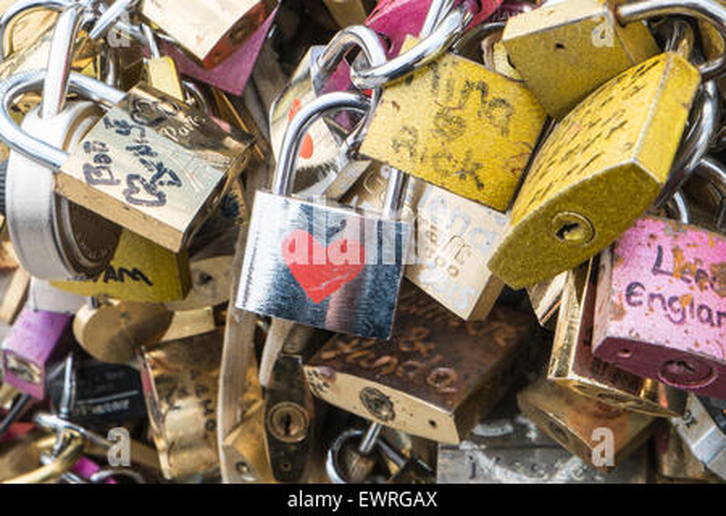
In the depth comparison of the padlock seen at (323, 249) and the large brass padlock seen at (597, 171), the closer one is the large brass padlock.
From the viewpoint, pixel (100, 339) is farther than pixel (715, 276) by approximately 16cm.
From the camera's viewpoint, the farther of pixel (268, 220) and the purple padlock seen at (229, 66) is the purple padlock seen at (229, 66).
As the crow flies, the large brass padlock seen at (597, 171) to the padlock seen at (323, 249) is 9cm.
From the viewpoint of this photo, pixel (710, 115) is 29cm away.
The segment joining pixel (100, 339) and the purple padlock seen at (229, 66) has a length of 13cm.
